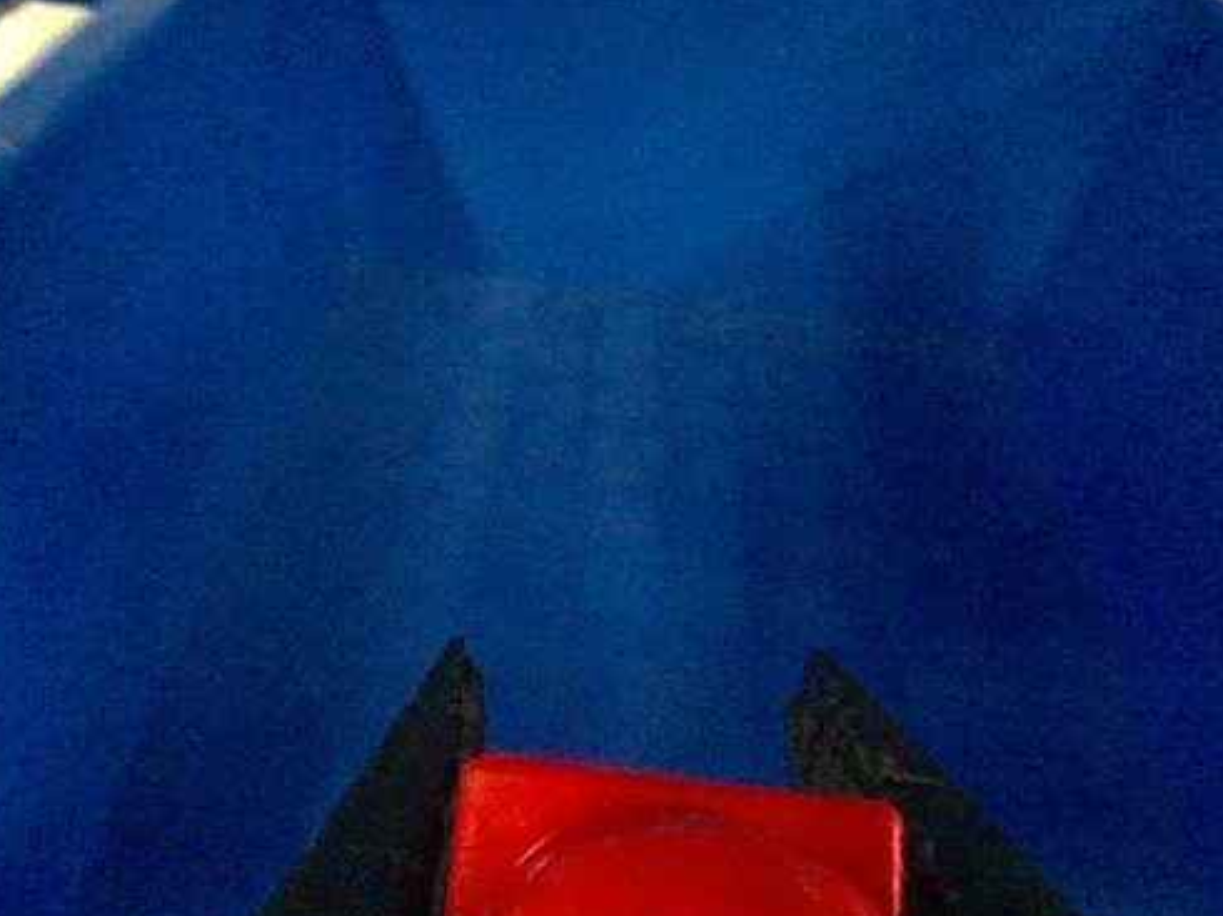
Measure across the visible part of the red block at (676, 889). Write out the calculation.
Actual span ≈ 3.2 cm
Edges: (448, 889), (902, 889)
Span in pixels = 902 − 448 = 454 px
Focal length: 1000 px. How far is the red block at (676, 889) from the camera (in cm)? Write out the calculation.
Depth = focal length × actual span / span in pixels = 1000 × 3.2 / 454 = 7.0 cm
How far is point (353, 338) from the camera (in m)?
0.431
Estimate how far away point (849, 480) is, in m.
0.397
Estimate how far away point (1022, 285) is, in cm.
45.3
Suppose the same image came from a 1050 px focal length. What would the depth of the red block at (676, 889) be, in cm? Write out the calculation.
Depth = focal length × actual span / span in pixels = 1050 × 3.2 / 454 = 7.4 cm
